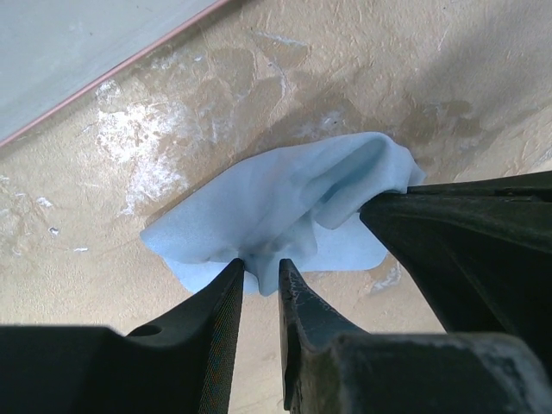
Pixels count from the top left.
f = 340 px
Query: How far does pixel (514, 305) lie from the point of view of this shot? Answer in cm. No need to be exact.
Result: About 8 centimetres
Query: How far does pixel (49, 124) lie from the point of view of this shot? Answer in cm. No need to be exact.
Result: About 12 centimetres
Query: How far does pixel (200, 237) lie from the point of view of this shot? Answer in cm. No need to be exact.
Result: About 14 centimetres
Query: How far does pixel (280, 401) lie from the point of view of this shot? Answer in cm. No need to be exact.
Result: About 24 centimetres
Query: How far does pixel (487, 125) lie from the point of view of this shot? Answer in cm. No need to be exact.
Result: About 16 centimetres
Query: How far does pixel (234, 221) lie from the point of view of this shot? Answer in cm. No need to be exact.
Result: About 14 centimetres
